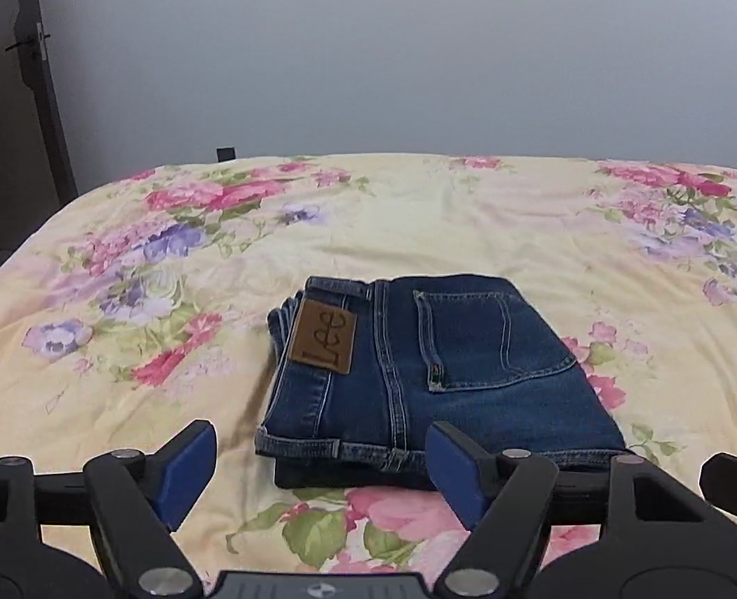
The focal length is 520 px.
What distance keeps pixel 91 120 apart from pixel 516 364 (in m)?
2.35

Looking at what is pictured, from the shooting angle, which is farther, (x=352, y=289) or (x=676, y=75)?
(x=676, y=75)

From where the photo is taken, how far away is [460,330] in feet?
1.55

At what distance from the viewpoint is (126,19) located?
1.82 m

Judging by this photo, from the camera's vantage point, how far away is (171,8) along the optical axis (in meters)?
1.80

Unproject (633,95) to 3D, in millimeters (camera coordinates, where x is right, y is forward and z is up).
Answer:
(1077, 1775, 809)

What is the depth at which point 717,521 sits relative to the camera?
0.07 m

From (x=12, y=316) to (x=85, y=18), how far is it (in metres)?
2.00

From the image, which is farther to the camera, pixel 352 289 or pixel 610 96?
pixel 610 96

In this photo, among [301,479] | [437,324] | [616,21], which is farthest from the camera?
[616,21]

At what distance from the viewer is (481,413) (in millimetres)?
362

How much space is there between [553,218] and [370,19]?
1437 mm

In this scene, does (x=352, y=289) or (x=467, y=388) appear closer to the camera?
(x=467, y=388)

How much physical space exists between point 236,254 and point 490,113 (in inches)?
61.32

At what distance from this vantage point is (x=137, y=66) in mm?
1937

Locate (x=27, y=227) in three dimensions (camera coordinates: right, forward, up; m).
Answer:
(-1.636, 2.107, 0.355)

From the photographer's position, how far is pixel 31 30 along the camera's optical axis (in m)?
1.57

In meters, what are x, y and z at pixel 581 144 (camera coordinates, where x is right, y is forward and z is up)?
(0.863, 1.905, 0.616)

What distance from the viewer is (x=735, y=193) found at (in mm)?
787

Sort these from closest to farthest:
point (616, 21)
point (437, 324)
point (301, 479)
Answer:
point (301, 479), point (437, 324), point (616, 21)

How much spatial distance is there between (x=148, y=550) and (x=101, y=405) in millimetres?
412

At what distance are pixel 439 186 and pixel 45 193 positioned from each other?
1.94 m

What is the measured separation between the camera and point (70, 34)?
6.100 feet
